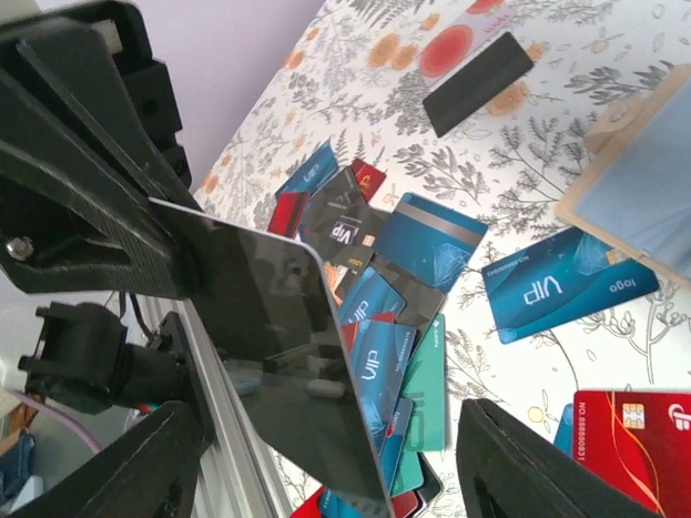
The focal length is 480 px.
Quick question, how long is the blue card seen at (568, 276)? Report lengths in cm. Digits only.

7.5

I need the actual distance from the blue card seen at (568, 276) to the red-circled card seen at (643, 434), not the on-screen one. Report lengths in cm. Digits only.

8.8

